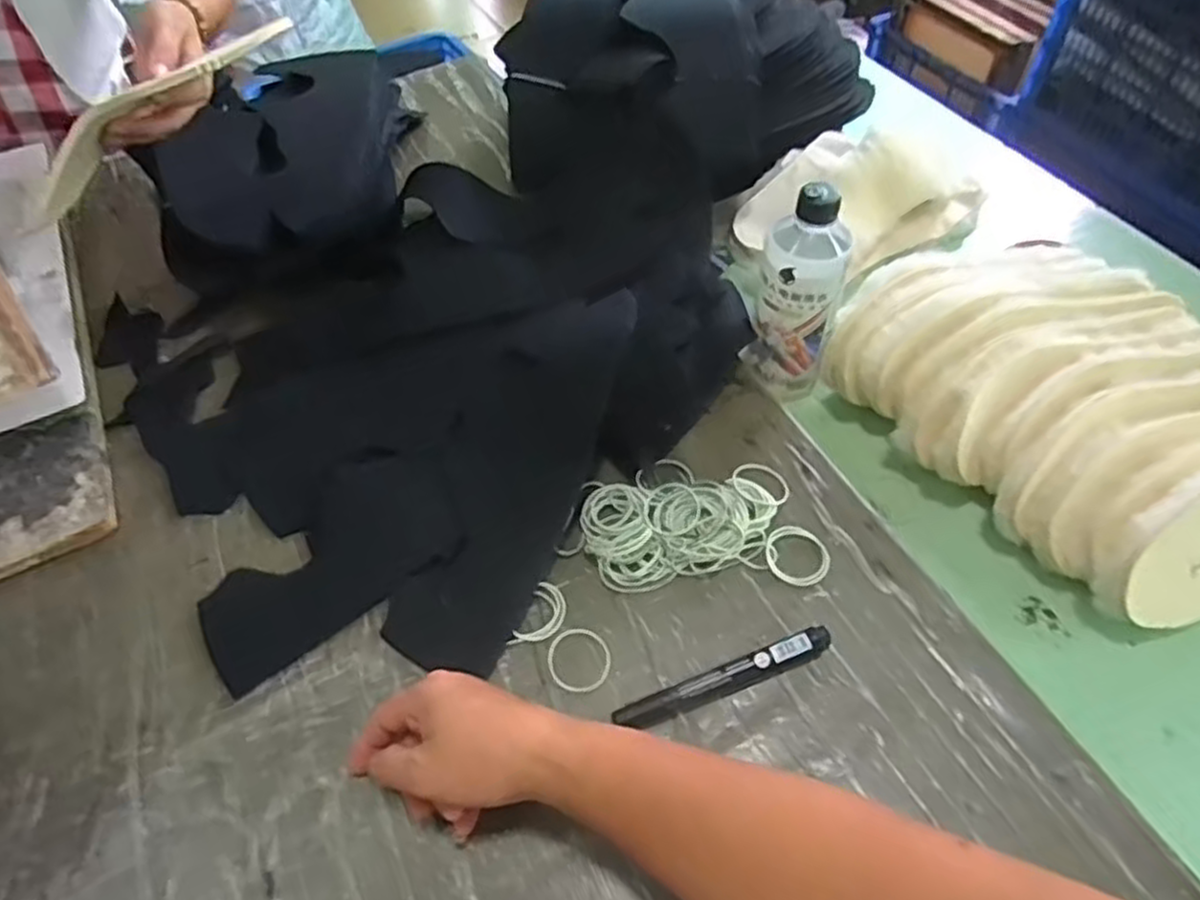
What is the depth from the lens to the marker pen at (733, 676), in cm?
46.9
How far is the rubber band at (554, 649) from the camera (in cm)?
49.1
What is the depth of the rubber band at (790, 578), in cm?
51.9
